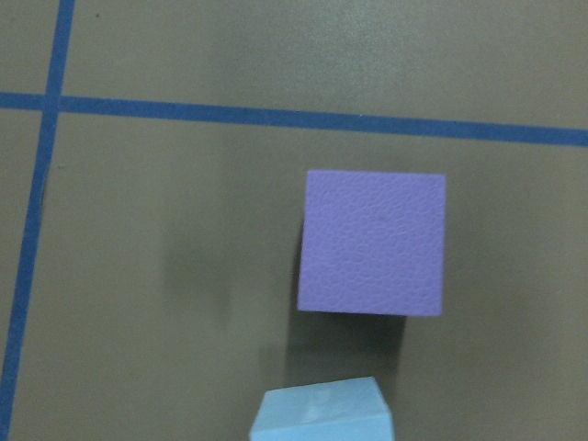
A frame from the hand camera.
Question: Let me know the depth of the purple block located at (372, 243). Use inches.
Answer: 7.2 in.

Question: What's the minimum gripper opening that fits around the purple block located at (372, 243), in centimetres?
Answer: 6.1 cm.

